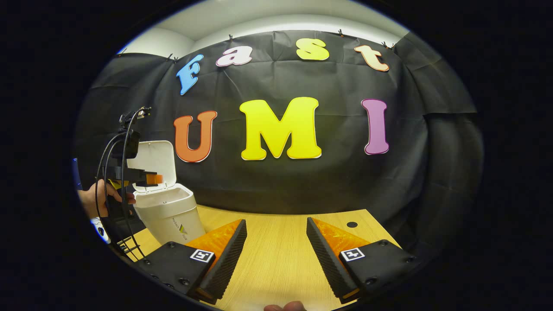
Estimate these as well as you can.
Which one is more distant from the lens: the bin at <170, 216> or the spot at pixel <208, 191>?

spot at pixel <208, 191>

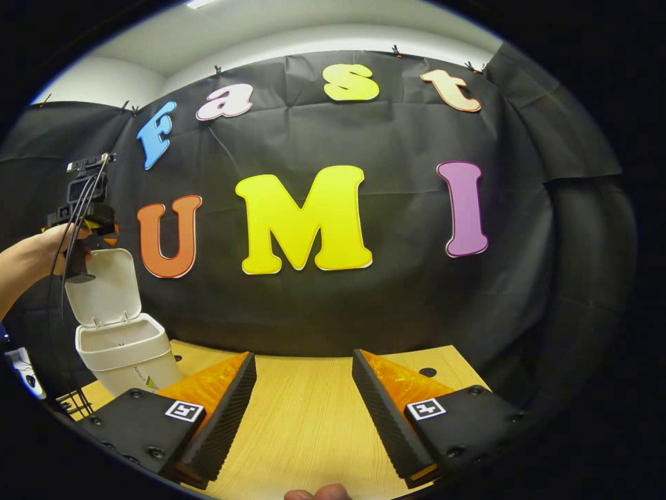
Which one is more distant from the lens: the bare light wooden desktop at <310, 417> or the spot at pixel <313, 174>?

spot at pixel <313, 174>

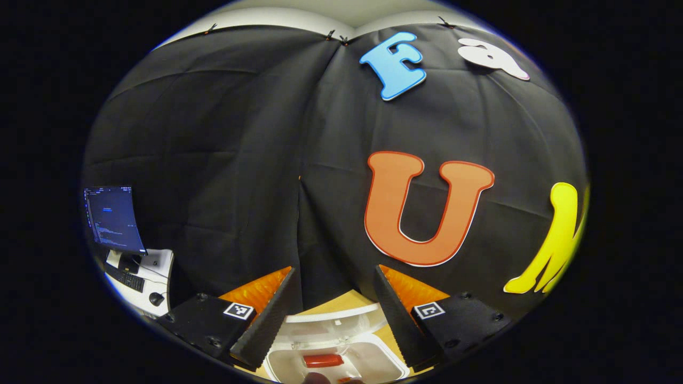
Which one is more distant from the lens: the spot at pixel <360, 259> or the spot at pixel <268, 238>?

spot at pixel <268, 238>

